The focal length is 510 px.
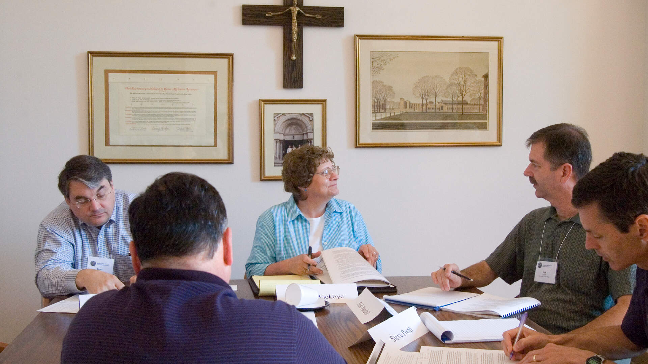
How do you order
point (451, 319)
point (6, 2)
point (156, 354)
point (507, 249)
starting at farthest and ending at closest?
point (6, 2) → point (507, 249) → point (451, 319) → point (156, 354)

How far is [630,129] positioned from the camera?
12.4 ft

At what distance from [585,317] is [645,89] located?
8.29ft

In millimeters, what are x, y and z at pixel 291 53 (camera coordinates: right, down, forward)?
(-217, -863, 3426)

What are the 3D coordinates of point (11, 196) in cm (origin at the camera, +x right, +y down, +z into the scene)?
(-205, 9, 335)

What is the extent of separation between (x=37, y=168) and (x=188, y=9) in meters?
1.45

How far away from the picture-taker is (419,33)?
3.59 meters

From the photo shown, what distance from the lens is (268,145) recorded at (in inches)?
137

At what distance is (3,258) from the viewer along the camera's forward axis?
3371 mm

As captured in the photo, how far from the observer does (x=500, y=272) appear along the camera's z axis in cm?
237

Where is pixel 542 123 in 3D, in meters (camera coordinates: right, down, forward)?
(1.59, -0.43, 3.70)

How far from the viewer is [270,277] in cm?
221

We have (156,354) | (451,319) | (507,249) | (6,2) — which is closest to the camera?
(156,354)

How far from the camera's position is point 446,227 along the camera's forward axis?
370 centimetres

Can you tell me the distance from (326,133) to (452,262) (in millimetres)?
1341

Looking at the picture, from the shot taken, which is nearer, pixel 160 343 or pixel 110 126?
pixel 160 343

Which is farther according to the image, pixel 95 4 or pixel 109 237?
pixel 95 4

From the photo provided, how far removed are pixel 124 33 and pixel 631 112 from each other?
364cm

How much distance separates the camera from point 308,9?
3438mm

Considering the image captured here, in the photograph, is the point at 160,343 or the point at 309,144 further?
the point at 309,144

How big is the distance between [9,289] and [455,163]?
3.16 meters

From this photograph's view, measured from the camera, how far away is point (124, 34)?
336 centimetres

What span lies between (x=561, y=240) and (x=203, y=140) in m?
2.30
